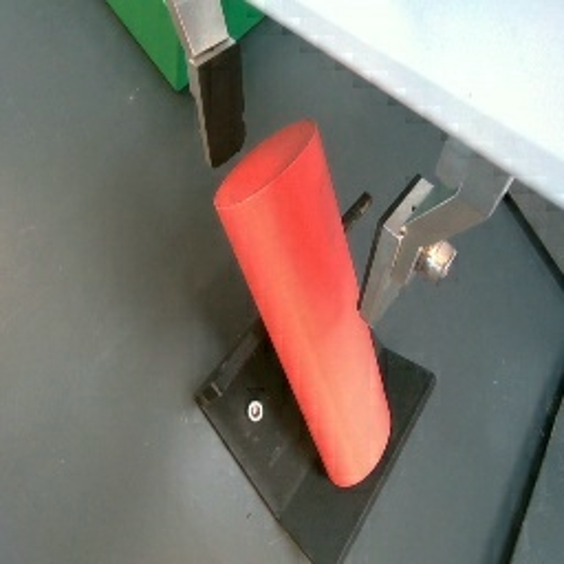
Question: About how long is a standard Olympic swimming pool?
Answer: 50 metres

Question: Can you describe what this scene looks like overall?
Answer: A red cylinder with a slanted look leans on a black plate-like stand on a dark grey surface. Two metal gripper fingers with dark pads are on either side of its upper part, and part of something green shows at the top left.

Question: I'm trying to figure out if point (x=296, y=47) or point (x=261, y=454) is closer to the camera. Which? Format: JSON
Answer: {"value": "point (x=261, y=454)"}

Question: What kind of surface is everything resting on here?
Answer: A smooth, dark grey surface

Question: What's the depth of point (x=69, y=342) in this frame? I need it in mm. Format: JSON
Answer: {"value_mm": 198}

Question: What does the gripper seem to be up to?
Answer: Picking up or placing a cylinder

